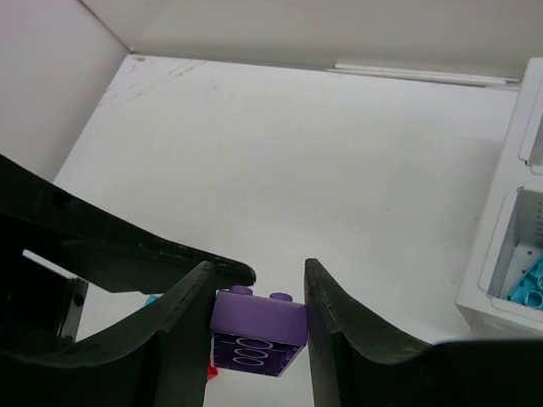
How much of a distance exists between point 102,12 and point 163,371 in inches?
33.94

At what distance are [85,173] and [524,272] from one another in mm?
705

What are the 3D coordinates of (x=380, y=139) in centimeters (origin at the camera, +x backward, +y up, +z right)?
(-47.1, 7.4, 12.7)

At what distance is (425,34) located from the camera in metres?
0.45

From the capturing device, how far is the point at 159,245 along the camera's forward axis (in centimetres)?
15.7

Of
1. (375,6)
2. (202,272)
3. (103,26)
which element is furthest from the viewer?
(103,26)

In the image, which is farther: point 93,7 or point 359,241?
point 93,7

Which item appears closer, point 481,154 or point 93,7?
point 481,154

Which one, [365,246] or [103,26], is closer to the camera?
[365,246]

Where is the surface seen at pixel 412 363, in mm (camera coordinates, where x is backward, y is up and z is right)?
(-40, -16, 14)

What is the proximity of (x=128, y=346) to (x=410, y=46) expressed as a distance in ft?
1.63

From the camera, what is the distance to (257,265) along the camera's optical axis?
0.49 metres

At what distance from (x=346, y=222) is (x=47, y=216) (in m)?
0.35

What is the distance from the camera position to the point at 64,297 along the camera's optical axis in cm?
17.8

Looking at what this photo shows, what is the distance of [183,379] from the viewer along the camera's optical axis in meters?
0.09

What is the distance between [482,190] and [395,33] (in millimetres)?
211

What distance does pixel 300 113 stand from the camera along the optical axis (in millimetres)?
549

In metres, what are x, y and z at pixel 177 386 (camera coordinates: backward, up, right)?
(-0.086, -0.040, -0.020)

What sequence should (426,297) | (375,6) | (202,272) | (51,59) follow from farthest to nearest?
(51,59) > (375,6) > (426,297) > (202,272)

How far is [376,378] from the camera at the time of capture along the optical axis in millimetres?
44

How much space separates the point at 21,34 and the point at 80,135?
0.20 metres

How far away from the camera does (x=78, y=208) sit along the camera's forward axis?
0.492 feet

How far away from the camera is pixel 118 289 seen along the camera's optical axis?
0.18m
